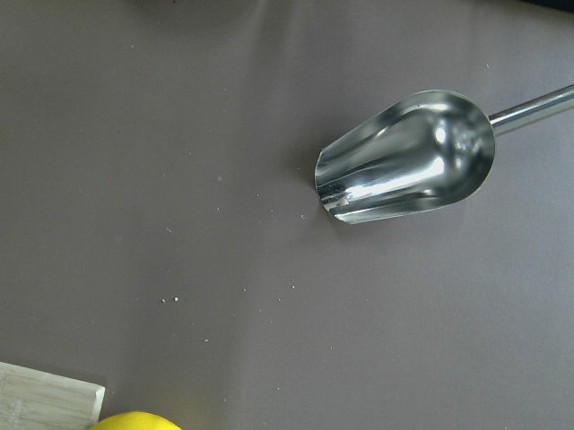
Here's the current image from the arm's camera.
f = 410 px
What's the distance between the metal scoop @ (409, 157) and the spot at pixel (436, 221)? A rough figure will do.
Approx. 3 in
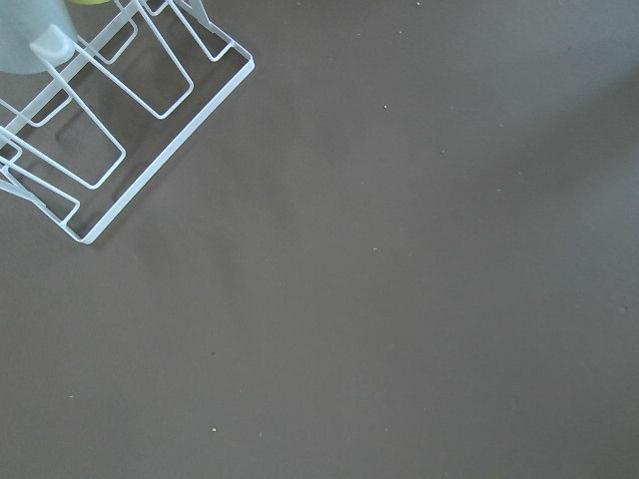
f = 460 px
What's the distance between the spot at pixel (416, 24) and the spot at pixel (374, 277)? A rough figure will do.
Approx. 10 in
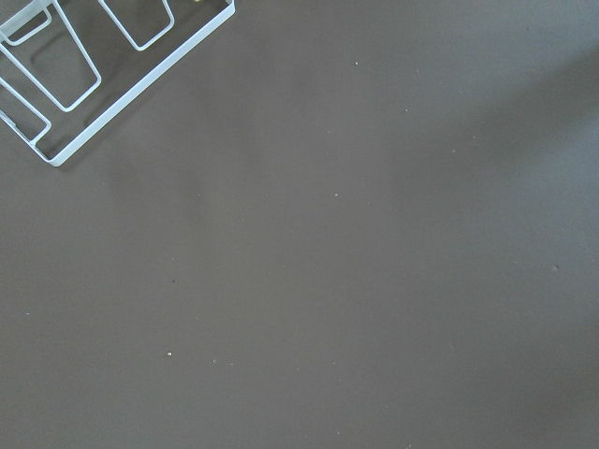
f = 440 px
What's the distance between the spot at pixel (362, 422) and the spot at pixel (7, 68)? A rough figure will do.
Approx. 18 in
